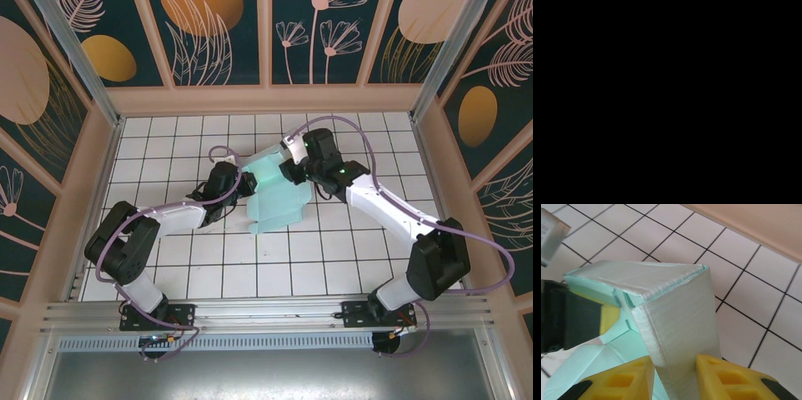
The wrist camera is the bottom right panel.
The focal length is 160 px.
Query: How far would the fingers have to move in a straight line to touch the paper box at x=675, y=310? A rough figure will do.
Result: 3 cm
